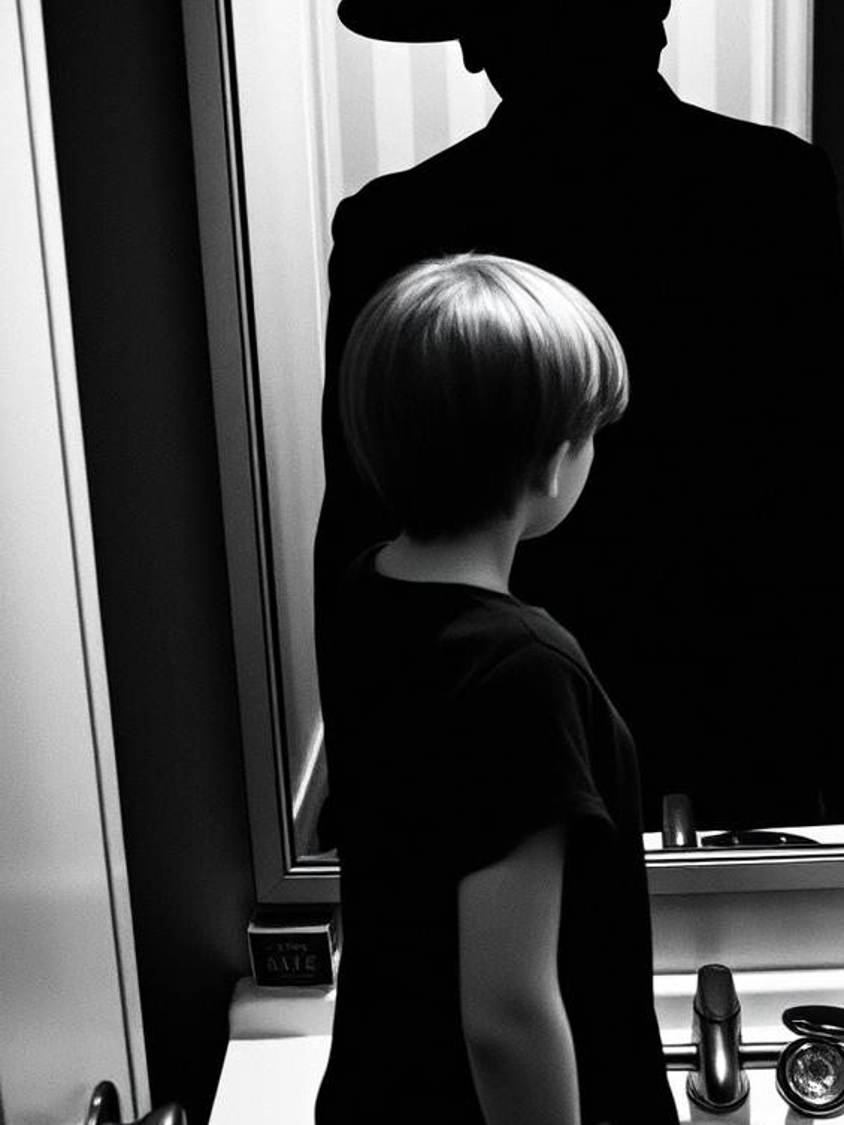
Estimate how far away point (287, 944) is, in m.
1.444
